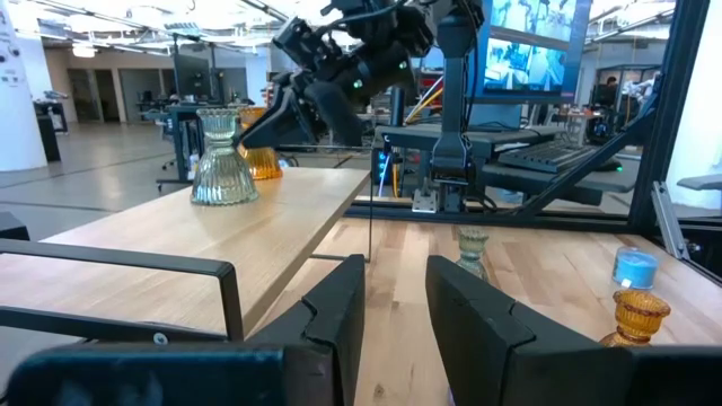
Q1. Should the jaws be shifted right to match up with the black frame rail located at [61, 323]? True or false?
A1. False

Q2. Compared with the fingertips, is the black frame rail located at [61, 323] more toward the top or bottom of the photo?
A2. Bottom

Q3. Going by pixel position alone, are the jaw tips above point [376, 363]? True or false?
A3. True

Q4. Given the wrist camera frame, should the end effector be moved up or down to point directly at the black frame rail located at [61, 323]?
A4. Down

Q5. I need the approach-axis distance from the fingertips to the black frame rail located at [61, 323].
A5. 5.2 cm

